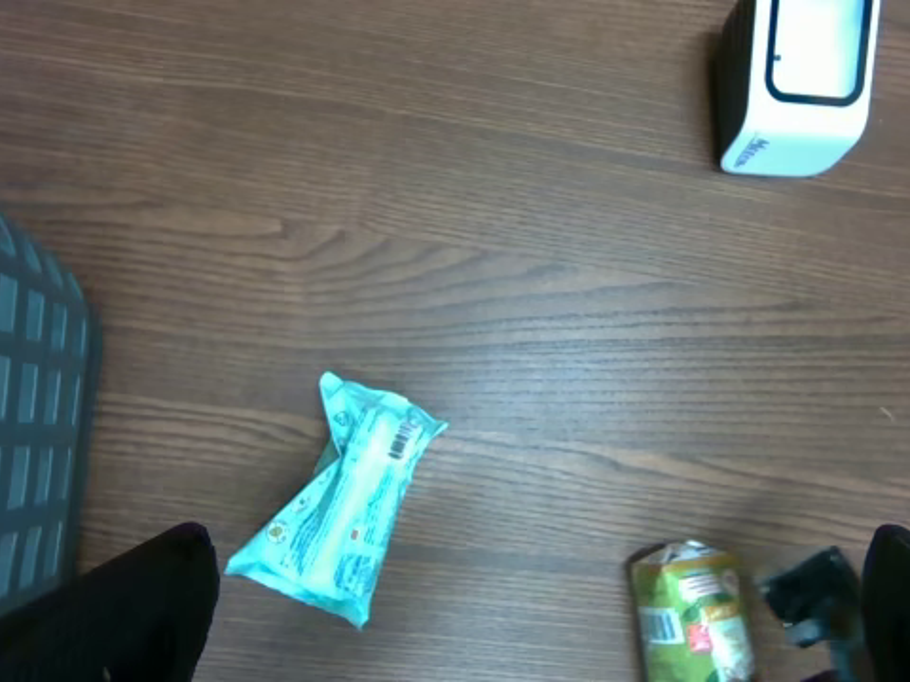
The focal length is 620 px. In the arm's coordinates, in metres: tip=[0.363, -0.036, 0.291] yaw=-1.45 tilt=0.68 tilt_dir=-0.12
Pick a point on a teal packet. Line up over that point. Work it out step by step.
Teal packet: at (313, 556)
Going straight down, the gripper lands at: (437, 490)
Gap right in the picture ≈ -0.068 m
Gap up in the picture ≈ -0.034 m
Picture right, in the arm's axes = (cos(yaw), sin(yaw)) = (cos(-1.45), sin(-1.45)) = (0.121, -0.993)
Picture up, in the arm's axes = (-sin(yaw), cos(yaw)) = (0.993, 0.121)
Move = gap right * picture right + gap up * picture up = -0.068 * (0.121, -0.993) + (-0.034) * (0.993, 0.121) = (-0.042, 0.063) m
New position = tip + move = (0.363, -0.036) + (-0.042, 0.063) = (0.321, 0.027) m
Length of the move = sqrt((-0.042)^2 + 0.063^2) = 0.076 m
Lined up already (within 0.02 m)? 0.076 >= 0.02, so no
